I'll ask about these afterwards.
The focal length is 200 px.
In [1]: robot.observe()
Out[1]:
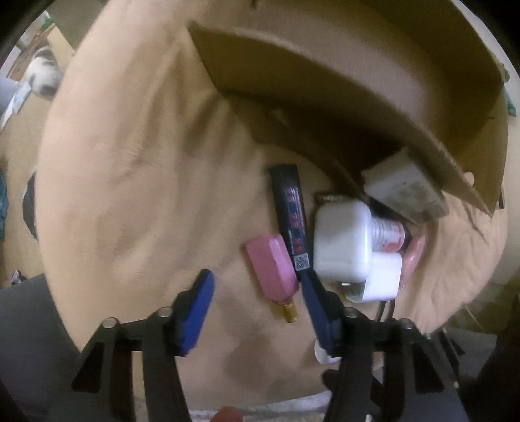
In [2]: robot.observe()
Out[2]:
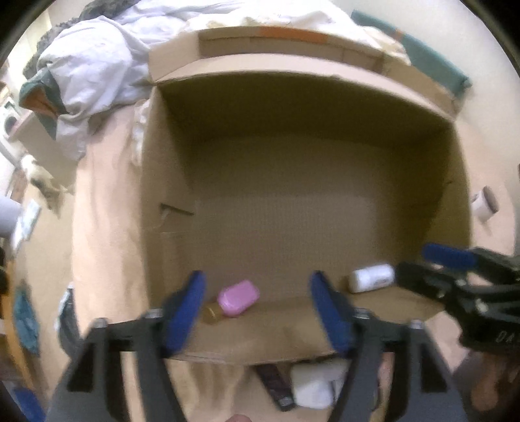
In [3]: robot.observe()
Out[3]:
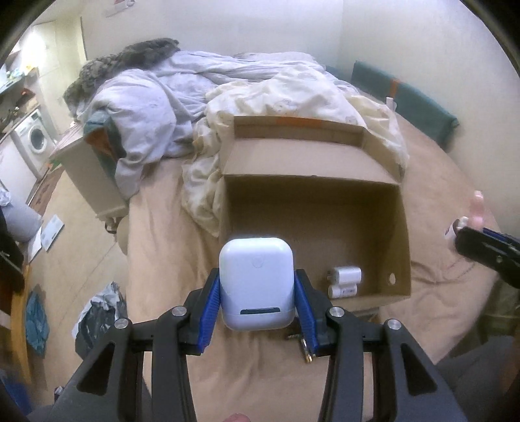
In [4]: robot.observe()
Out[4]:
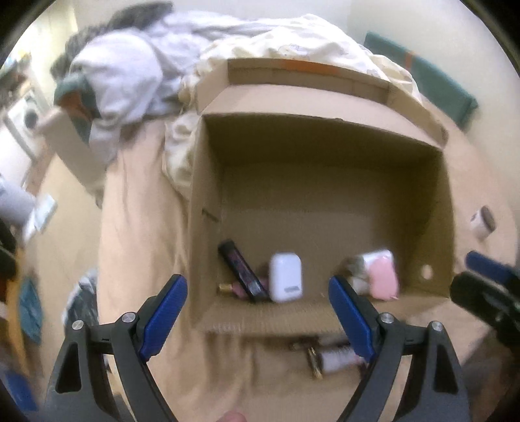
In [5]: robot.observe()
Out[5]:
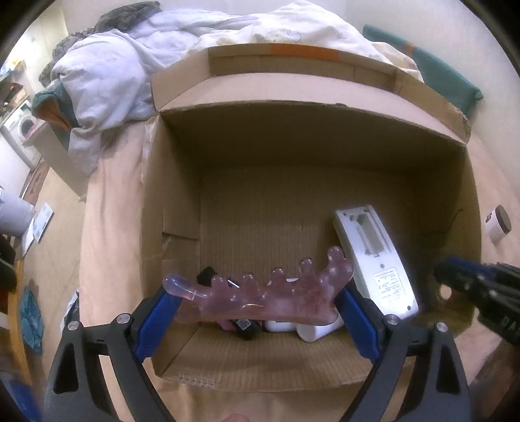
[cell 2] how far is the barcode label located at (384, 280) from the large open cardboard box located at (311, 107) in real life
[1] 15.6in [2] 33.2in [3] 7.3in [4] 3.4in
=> 3
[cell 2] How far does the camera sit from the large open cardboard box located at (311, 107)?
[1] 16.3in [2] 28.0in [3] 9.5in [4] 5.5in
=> 4
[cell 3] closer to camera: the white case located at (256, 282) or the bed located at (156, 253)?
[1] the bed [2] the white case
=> 2
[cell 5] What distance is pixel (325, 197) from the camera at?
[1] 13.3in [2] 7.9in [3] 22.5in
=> 2
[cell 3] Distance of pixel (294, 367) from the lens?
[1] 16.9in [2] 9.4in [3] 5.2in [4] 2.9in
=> 2
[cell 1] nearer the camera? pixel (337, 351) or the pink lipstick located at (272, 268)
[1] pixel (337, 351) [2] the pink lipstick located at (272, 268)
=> 1
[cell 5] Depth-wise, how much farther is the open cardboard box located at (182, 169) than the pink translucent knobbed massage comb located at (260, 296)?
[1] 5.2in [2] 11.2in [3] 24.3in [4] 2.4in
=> 4
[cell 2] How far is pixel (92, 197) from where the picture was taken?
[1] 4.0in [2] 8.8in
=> 2
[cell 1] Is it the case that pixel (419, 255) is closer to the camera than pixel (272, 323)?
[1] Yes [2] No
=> 2
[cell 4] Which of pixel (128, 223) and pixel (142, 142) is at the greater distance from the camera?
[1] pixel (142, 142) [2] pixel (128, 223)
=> 1
